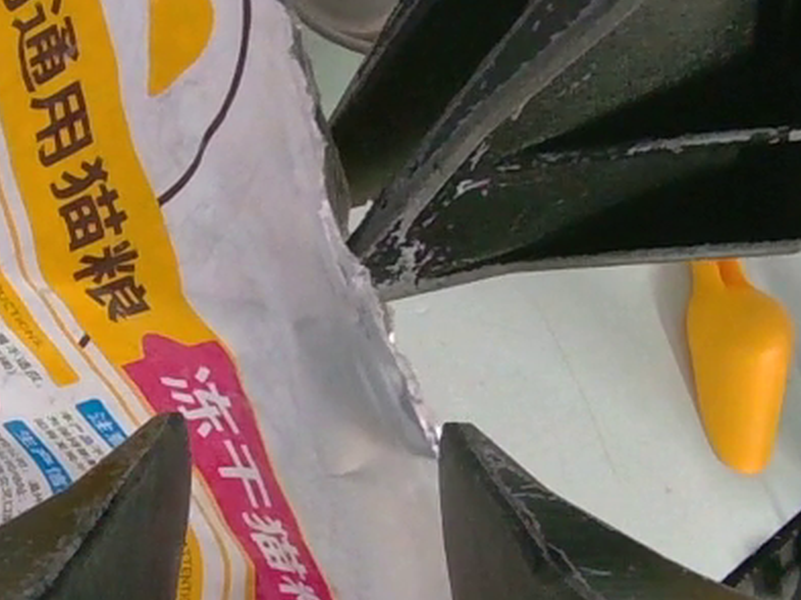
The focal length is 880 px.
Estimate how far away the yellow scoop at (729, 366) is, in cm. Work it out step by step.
Real size ≈ 5.4 cm
Edges: (693, 366), (789, 366)
Apparent size = 789 − 693 = 96 px
Distance from the camera = focal length × real size ÷ apparent size = 880 × 5.4 ÷ 96 = 49.5 cm
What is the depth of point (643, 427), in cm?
52.0
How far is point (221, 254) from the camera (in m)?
0.161
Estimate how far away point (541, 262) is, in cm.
15.3
